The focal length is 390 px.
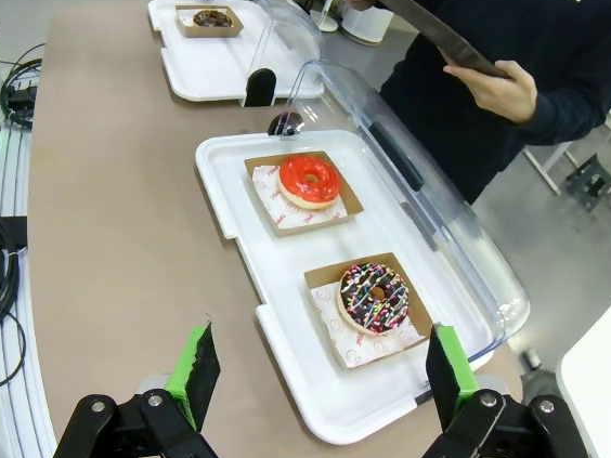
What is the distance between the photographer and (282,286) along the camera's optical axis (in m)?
0.48

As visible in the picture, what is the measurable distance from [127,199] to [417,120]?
0.57 m

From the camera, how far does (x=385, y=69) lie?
3.02 m

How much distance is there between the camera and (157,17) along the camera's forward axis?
776 millimetres

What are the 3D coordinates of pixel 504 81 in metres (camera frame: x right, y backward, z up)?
(0.262, -0.449, 0.195)

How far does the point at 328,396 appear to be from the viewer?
1.345ft

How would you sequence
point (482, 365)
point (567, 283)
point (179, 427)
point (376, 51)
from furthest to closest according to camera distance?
point (376, 51) → point (567, 283) → point (482, 365) → point (179, 427)

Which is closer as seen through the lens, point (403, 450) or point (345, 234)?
point (403, 450)

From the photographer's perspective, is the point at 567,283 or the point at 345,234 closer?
the point at 345,234

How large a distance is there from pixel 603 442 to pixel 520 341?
1.42 m

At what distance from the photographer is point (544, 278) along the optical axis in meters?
2.11

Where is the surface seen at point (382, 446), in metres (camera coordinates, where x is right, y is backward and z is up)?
(0.087, -0.396, -0.249)

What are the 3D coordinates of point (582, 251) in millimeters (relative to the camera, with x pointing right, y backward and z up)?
(2071, -2431, -173)

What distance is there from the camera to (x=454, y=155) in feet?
2.41

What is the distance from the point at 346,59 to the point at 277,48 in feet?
7.62

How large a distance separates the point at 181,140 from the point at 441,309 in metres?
0.47

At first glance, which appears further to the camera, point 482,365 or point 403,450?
point 482,365

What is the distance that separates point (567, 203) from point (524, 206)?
685 mm

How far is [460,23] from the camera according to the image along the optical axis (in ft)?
2.01

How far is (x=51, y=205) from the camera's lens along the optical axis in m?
0.45

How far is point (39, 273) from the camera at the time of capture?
0.39 meters

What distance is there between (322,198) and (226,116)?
0.800 ft

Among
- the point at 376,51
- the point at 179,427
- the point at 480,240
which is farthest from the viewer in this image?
the point at 376,51
